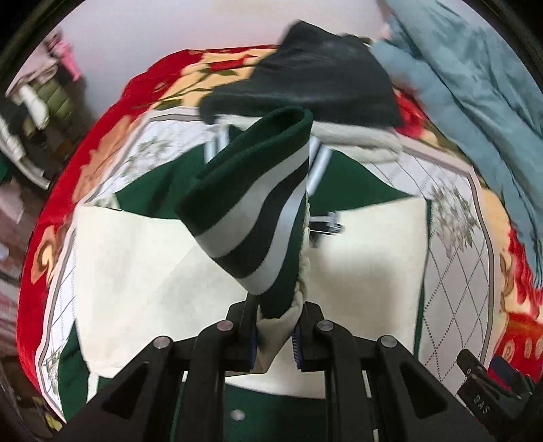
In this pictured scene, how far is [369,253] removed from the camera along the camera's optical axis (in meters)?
0.26

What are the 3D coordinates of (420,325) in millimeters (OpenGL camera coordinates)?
(194, -126, -210)

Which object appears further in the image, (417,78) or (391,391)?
(417,78)

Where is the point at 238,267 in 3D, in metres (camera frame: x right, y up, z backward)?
(-0.011, -0.011, -0.064)

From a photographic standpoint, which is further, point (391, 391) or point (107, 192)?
point (107, 192)

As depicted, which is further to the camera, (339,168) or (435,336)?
(339,168)

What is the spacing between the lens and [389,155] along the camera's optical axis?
340 mm

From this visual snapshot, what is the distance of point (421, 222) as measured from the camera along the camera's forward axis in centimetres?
27.4

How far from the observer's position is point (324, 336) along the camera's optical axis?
2.80 inches

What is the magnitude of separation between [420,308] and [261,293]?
0.861ft

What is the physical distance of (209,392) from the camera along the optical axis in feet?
0.14

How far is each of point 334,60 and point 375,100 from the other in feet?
0.40

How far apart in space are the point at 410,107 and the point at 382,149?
27.5 centimetres

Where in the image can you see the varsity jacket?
(143, 269)

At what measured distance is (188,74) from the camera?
1.875 feet

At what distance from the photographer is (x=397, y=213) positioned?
28.1 centimetres

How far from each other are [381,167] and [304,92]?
192mm

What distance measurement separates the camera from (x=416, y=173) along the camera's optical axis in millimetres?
337
